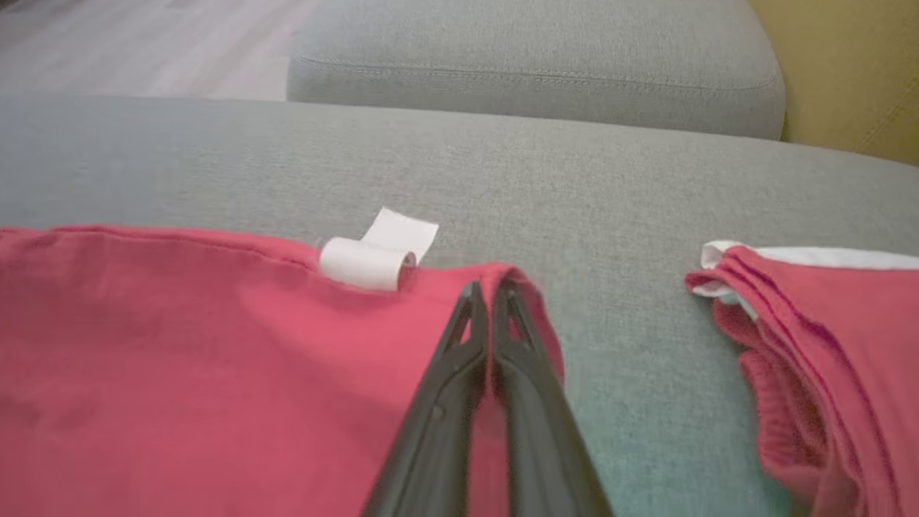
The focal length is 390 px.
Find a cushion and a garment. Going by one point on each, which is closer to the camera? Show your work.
Cushion: pixel (600, 30), depth ≈ 38.6 cm
Garment: pixel (194, 375), depth ≈ 14.6 cm
Comparison: 14.6 < 38.6
Answer: garment
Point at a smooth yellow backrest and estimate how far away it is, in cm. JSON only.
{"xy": [874, 6], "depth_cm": 31.7}
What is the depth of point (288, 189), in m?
0.219
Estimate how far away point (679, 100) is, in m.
0.374
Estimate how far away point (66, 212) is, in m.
0.208
